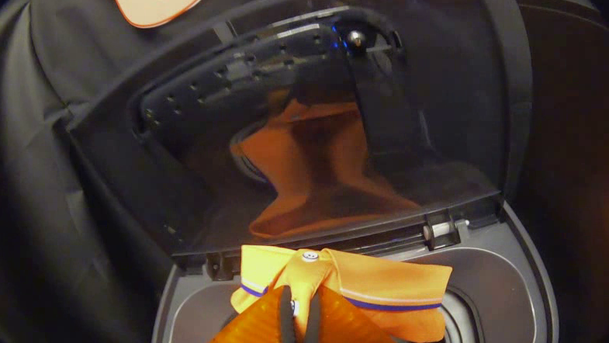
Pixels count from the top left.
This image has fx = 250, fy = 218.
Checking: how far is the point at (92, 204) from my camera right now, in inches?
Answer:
That's 19.1 inches.
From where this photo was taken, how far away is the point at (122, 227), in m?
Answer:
Roughly 0.579 metres.
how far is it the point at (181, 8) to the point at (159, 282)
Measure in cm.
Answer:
roughly 90.9 centimetres
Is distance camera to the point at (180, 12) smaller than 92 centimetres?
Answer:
Yes.
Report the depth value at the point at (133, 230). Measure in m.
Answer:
The camera is 0.609 metres from the point at (133, 230).
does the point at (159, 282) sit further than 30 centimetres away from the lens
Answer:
Yes.
